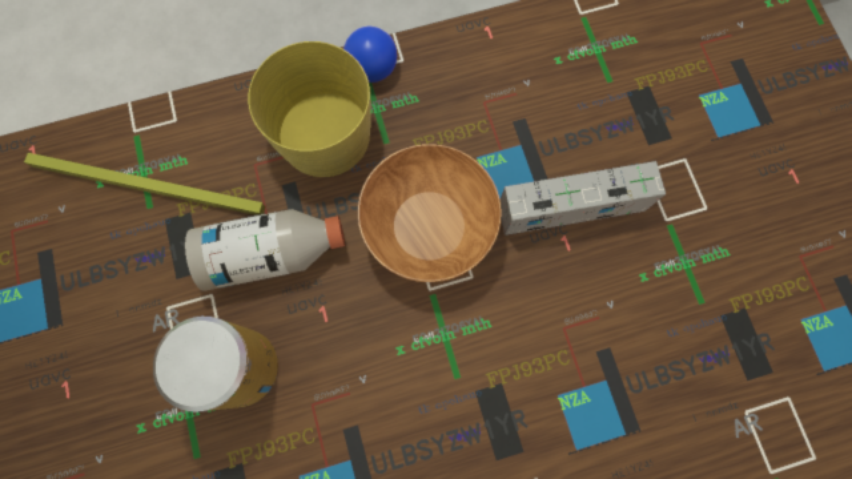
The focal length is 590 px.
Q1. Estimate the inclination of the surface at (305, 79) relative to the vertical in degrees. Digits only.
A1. 6

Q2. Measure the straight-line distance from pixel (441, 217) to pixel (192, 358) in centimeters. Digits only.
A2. 26.9

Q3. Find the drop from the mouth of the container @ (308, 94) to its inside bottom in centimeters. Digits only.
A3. 8.6

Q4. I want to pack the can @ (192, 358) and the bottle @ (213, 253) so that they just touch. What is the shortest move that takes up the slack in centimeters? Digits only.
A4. 3.8

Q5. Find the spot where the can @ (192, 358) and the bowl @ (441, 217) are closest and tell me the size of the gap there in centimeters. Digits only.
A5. 12.7

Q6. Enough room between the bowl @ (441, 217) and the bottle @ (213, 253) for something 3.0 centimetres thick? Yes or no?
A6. No

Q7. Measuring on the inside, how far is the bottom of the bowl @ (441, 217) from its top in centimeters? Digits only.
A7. 5.2

